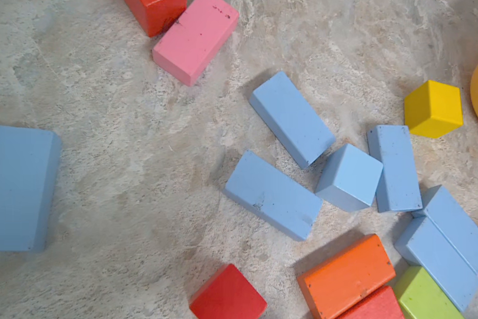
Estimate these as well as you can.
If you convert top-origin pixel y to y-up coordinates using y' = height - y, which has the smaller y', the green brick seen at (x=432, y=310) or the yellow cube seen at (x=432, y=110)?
the green brick

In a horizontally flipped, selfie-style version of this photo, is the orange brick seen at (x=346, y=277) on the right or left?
left

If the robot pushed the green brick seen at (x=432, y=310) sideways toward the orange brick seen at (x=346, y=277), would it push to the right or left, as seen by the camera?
left

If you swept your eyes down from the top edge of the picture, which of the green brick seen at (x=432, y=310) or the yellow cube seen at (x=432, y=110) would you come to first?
the yellow cube

